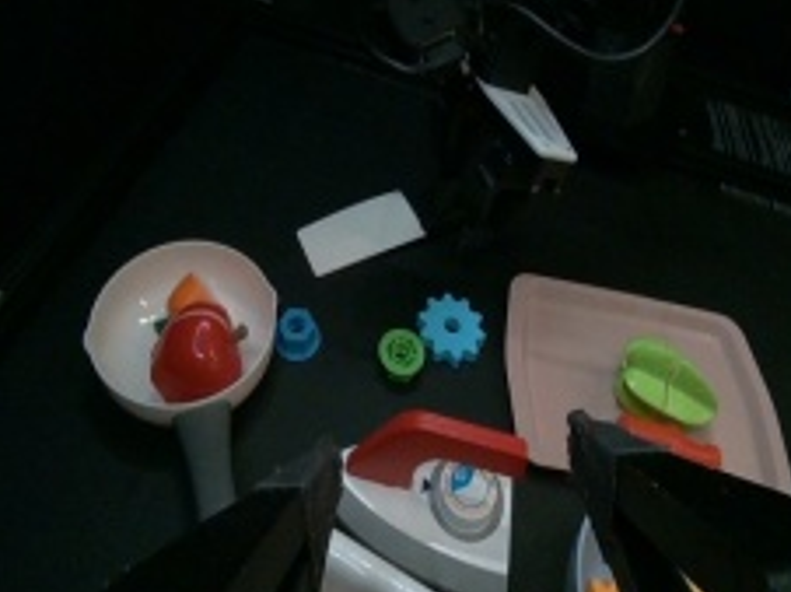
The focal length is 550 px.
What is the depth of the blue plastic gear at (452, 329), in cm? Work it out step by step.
True size ≈ 4.4 cm
Edges: (432, 350), (471, 310)
Apparent size = √((471 − 432)² + (350 − 310)²) = 56 px
Depth = focal length × true size / apparent size = 550 × 4.4 / 56 = 43.2 cm
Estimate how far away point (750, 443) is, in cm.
42.6
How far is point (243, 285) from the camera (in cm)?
42.1
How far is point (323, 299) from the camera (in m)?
0.447
